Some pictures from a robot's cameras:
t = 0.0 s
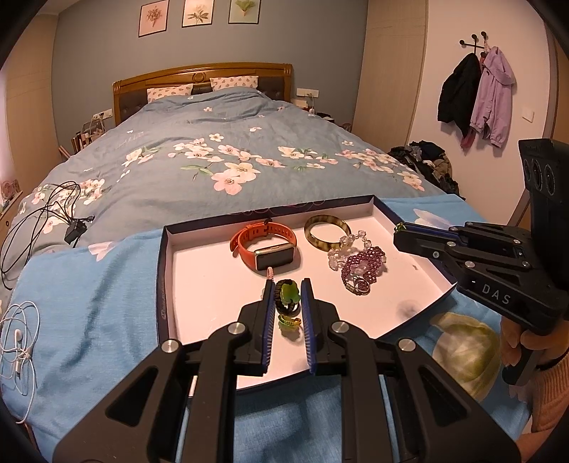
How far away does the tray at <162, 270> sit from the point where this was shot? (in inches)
Depth: 7.2 in.
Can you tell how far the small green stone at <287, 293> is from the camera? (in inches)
Roughly 4.9 in.
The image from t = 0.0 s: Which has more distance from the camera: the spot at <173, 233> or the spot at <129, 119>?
That would be the spot at <129, 119>.
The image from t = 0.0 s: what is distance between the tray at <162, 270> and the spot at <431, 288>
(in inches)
Around 11.8 in.
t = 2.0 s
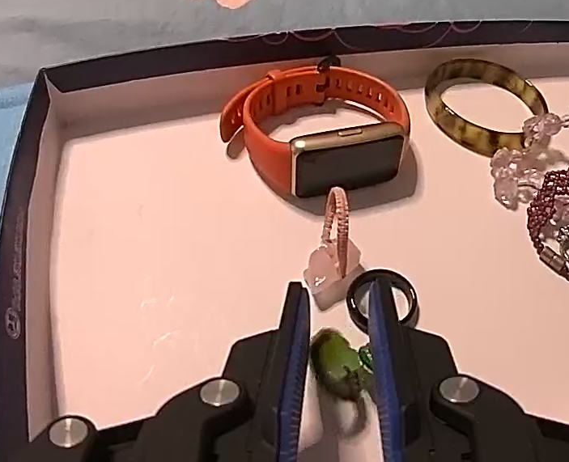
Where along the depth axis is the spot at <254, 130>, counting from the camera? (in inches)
7.0 in, roughly.
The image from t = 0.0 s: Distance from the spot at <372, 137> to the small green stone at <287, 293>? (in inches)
About 97.1 in, straight-line.
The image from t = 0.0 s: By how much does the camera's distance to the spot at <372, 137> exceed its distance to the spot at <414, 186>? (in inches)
Looks like 58.7 in.
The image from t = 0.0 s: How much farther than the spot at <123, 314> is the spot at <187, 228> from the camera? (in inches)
The spot at <187, 228> is farther by 3.1 in.
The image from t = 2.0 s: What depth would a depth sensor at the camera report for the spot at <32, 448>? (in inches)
2.7 in or so.
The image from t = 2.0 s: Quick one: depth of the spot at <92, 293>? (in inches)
Somewhere near 6.2 in.
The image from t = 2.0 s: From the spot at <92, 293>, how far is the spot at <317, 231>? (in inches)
About 3.2 in apart.
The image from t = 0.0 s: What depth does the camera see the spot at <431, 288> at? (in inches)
Roughly 8.6 in from the viewpoint.
